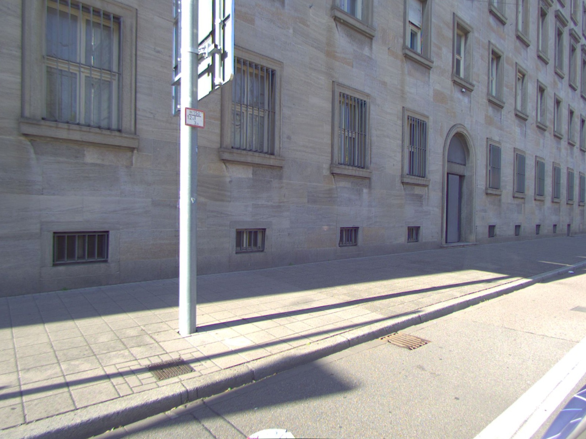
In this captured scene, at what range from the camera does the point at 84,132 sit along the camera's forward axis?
5.91 m

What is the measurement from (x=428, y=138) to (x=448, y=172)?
1.95 meters

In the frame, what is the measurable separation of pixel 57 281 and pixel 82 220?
3.27 ft

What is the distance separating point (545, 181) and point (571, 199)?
226 inches

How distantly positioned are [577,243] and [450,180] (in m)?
8.94

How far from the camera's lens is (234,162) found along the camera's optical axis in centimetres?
786

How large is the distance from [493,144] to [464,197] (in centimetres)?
301

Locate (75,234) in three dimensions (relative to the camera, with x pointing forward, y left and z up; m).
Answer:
(6.09, 3.64, -0.24)

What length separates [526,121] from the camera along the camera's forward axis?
19.3 m

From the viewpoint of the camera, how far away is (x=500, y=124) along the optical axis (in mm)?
17049

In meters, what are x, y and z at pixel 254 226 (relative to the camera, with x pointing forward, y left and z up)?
(8.27, 0.88, -0.15)

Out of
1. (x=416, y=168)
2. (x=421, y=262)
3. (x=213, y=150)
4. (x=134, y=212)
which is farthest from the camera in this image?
(x=416, y=168)

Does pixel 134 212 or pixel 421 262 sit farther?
pixel 421 262

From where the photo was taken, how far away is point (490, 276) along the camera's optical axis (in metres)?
8.31

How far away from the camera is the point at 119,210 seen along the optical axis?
252 inches

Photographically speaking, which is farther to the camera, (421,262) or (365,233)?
(365,233)

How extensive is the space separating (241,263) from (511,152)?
52.5ft

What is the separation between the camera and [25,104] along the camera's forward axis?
5475 mm

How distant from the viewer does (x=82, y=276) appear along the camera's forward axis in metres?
6.01

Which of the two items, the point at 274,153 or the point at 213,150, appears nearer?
the point at 213,150

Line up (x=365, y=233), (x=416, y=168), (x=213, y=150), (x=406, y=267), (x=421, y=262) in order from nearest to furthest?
(x=213, y=150)
(x=406, y=267)
(x=421, y=262)
(x=365, y=233)
(x=416, y=168)

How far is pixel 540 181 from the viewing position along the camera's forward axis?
2080 cm

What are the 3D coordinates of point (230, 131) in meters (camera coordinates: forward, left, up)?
(7.73, 1.32, 1.80)
